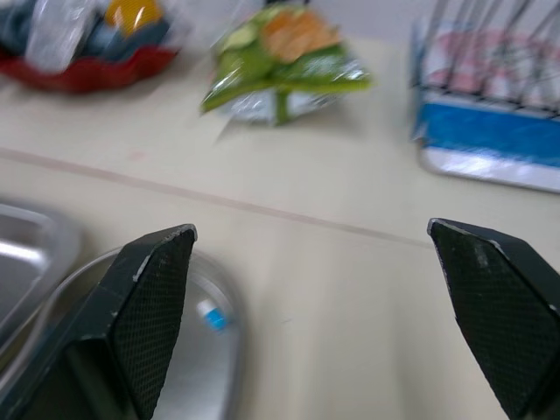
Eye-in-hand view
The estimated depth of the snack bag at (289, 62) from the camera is 30 centimeters.
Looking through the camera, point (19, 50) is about 34 centimeters away.
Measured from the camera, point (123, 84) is 37 centimeters away.
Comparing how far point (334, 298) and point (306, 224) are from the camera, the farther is point (306, 224).
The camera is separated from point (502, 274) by 7 centimeters.
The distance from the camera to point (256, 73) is 30 centimeters.
